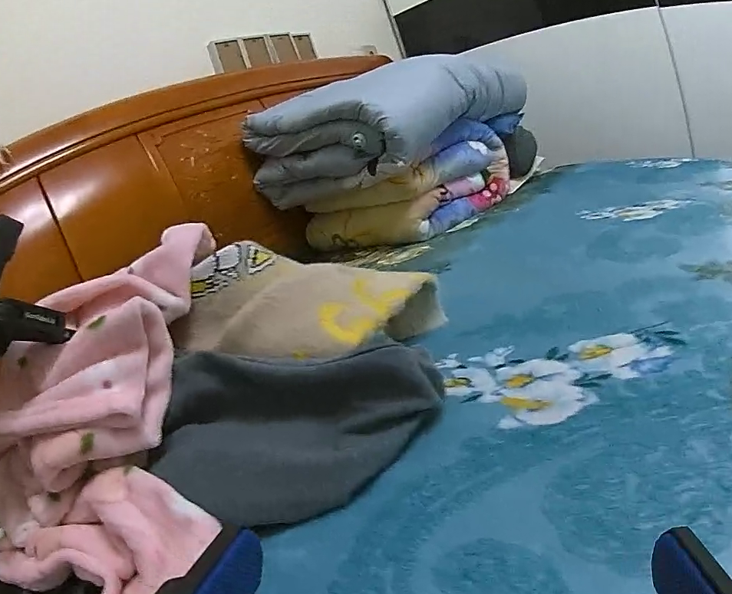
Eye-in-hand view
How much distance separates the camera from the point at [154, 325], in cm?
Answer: roughly 36.5 centimeters
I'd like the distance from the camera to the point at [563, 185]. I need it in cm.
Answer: roughly 119.1 centimeters
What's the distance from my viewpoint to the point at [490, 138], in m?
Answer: roughly 1.209 meters
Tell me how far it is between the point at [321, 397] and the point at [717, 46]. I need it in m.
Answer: roughly 1.707 meters
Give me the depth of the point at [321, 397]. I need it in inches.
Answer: roughly 14.2 inches
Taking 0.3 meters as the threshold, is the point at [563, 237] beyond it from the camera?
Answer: yes
